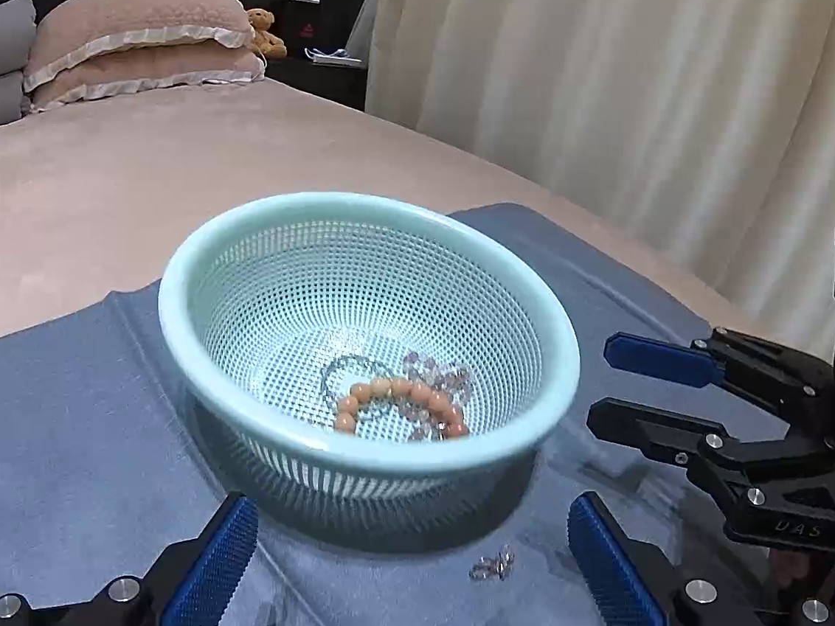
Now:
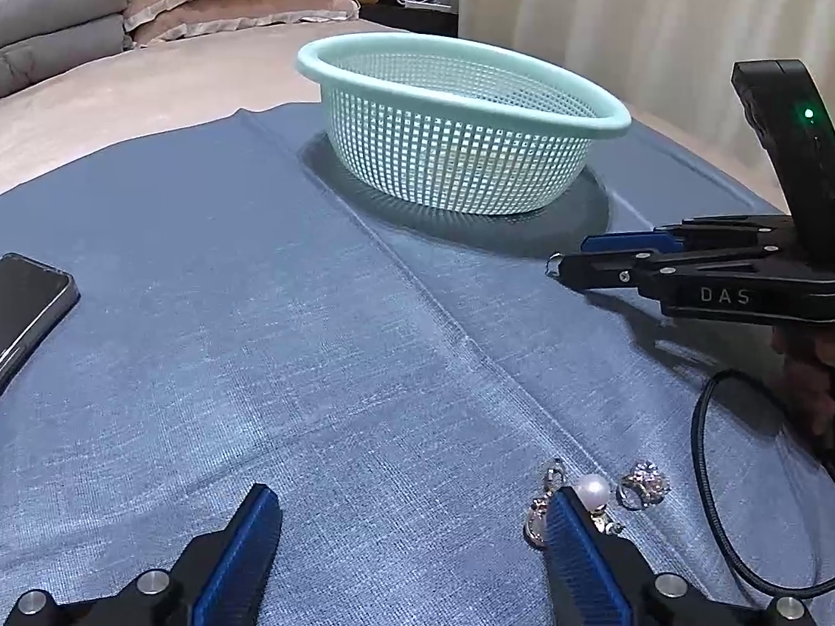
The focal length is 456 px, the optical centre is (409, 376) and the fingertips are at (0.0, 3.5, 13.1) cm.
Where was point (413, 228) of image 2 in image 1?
[323, 541]
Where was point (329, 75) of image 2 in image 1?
[191, 378]
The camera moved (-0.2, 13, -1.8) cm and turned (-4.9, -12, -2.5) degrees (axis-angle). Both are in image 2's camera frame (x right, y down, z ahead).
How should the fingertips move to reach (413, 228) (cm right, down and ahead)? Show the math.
In image 1: (323, 541)
Lens distortion: small
With the camera's turn undone = (323, 541) rotated by (4.9, 12, 2.5) degrees = (415, 494)
Shift in y = 494 - 228 = 266 px
Pixels from centre = 494 - 376 = 118 px
Depth = (focal length * move down - pixels from centre * move ahead) / shift = (456 * 13 - 118 * (-1.8)) / 266 = (5928 - (-212.4)) / 266 = 6140.4 / 266 = 23.1 cm
Right of the camera ~ 0.2 cm
Down from the camera ~ -7.8 cm
Offset = (right, down, depth) - fingertips = (0.2, -7.8, 23.1) - (0.0, 3.5, 13.1) = (0.2, -11.3, 10.0) cm
Between the fingers? no
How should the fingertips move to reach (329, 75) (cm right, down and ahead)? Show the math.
In image 1: (191, 378)
Lens distortion: too large to triangulate
Estimated depth ~ 18.1 cm
Right of the camera ~ -3.9 cm
Down from the camera ~ -14.4 cm
Offset = (right, down, depth) - fingertips = (-3.9, -14.4, 18.1) - (0.0, 3.5, 13.1) = (-3.9, -17.9, 5.0) cm
Between the fingers? no
